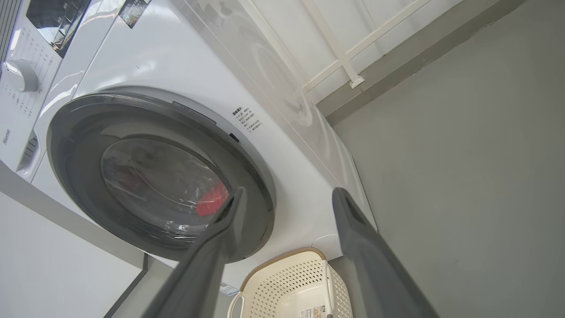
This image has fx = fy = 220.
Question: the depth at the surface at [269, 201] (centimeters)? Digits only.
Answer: 42.5

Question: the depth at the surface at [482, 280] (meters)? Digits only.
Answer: 0.396

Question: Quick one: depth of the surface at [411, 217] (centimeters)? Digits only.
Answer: 57.4

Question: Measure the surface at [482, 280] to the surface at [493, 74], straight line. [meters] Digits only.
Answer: 0.705

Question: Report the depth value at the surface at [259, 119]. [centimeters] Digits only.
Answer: 37.3

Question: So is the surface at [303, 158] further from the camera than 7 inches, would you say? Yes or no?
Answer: Yes.

